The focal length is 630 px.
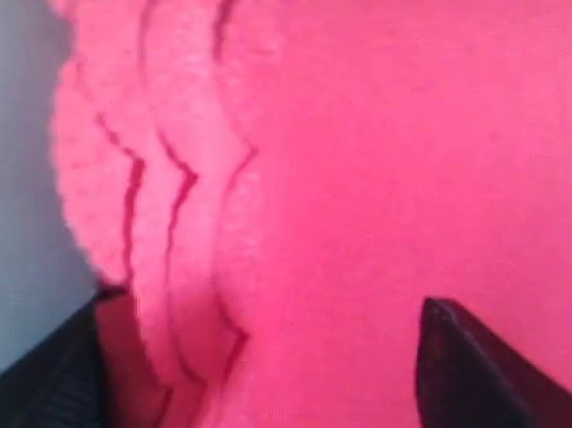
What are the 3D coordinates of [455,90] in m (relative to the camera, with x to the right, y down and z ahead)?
(0.036, -0.026, 0.135)

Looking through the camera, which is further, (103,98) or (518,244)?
(518,244)

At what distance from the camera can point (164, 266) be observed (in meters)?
0.116

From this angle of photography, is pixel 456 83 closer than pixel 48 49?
No

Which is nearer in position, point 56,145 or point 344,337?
point 56,145

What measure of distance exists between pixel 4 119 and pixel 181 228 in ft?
0.114

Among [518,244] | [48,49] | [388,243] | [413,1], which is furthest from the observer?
[518,244]

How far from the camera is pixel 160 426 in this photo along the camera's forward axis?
4.87 inches

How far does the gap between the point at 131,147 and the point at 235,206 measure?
2.4 cm

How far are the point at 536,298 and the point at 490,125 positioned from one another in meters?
0.056

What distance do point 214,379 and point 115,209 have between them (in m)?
0.043

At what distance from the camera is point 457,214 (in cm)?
14.9

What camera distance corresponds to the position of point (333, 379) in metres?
0.149

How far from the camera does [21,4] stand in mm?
94

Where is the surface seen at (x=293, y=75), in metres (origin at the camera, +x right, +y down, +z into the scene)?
(0.001, -0.026, 0.116)

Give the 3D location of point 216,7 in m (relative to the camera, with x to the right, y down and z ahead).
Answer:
(-0.011, -0.034, 0.103)

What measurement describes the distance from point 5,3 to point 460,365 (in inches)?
3.46

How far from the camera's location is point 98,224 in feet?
0.360

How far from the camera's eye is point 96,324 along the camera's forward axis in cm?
10.2

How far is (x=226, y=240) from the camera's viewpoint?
0.398 ft

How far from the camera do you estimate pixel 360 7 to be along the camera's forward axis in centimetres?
11.7

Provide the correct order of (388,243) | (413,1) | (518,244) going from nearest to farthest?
(413,1) → (388,243) → (518,244)

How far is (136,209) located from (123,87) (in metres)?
0.022
